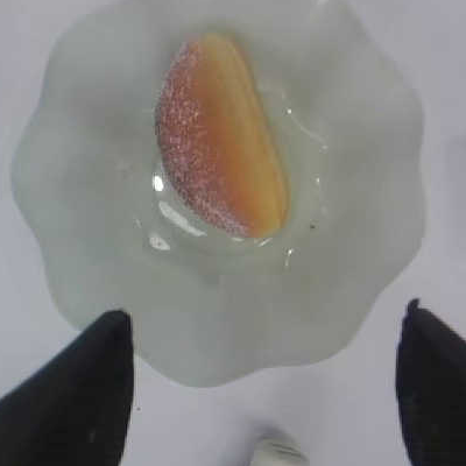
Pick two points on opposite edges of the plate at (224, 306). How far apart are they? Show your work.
Physical size ~ 21.4 cm
Edge pixels: (25, 216), (421, 125)
Size in pixels = sqrt((421 - 25)**2 + (216 - 125)**2) = 406 px
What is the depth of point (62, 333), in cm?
34.7
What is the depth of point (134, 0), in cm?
30.0
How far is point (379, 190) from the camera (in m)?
0.323
